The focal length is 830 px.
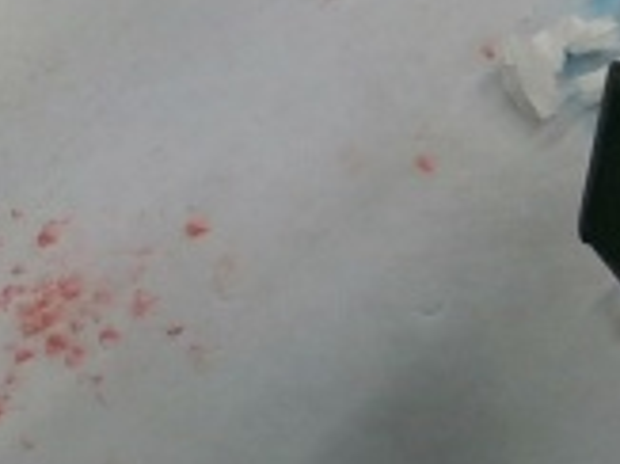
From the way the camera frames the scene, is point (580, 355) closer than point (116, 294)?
Yes

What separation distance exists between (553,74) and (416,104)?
27mm

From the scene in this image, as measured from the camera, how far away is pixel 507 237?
0.485 feet

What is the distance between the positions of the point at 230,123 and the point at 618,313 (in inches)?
3.27

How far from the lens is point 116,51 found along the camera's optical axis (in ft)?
0.628

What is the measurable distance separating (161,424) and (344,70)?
0.081m

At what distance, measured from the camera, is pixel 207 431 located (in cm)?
14.1

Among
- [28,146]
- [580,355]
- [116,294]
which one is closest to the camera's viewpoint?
[580,355]

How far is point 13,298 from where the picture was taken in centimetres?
16.2

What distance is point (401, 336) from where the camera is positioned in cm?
14.3

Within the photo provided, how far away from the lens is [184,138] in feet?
0.571

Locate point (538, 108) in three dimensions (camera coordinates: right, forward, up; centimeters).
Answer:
(4.3, 15.9, 2.4)

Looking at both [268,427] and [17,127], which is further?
[17,127]

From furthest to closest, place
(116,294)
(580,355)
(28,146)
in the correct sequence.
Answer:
(28,146)
(116,294)
(580,355)

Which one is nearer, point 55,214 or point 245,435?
point 245,435

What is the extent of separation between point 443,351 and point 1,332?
0.084m

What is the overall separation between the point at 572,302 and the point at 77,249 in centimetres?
9.4

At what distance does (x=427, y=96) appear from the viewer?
6.55 inches

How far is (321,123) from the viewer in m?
0.168

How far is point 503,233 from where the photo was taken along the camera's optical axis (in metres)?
0.149

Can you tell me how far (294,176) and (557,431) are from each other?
0.217 ft

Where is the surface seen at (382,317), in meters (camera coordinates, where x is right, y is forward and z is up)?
(0.012, 0.145, -0.015)

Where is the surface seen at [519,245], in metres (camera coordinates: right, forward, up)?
(0.036, 0.147, -0.002)
